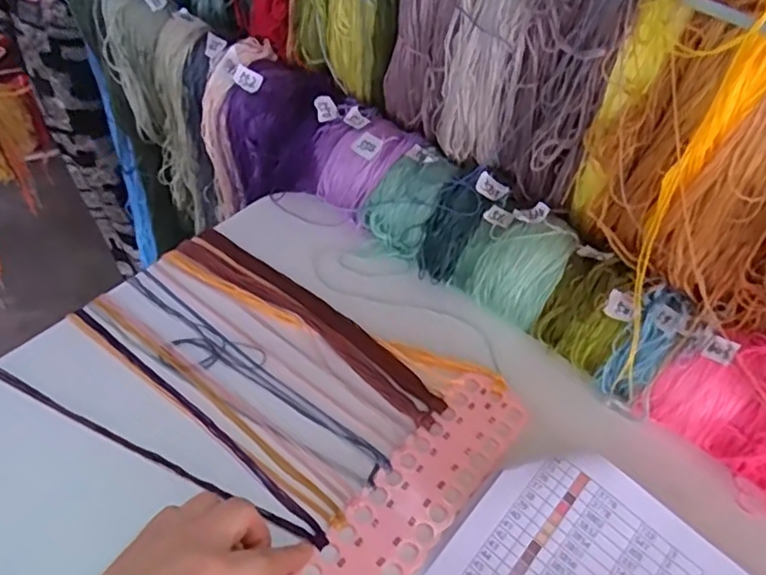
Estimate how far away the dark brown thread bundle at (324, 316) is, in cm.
50.5
